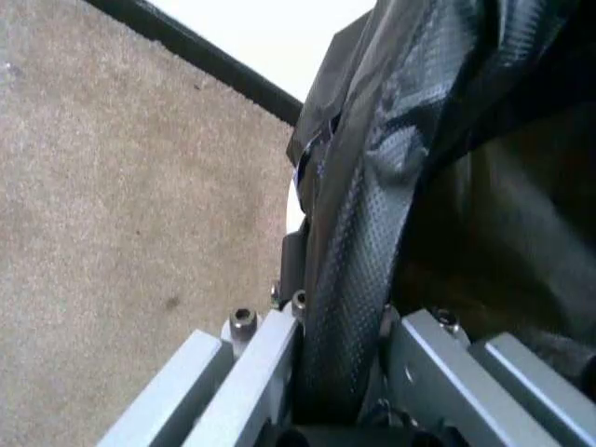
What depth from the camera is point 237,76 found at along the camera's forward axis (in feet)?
1.77

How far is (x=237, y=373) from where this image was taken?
2.72 inches

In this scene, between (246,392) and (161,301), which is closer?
(246,392)

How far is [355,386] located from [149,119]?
487 millimetres

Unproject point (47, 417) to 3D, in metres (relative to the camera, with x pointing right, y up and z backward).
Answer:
(-0.284, -0.164, -0.338)

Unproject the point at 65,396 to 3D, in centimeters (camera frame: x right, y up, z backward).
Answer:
(-27.2, -15.1, -35.0)

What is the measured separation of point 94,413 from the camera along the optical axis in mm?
360

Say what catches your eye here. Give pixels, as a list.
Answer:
- film (358, 242)

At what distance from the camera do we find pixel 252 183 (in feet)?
1.78

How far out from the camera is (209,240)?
1.573 ft

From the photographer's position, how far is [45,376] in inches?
13.54

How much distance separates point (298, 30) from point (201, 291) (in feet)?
1.11

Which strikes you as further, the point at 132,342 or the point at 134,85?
the point at 134,85

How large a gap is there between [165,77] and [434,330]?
529 millimetres

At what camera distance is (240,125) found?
55.5 centimetres

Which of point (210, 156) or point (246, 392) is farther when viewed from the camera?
point (210, 156)

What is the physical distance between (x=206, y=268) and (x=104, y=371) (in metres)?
0.16

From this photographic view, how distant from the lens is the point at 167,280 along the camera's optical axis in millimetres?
435
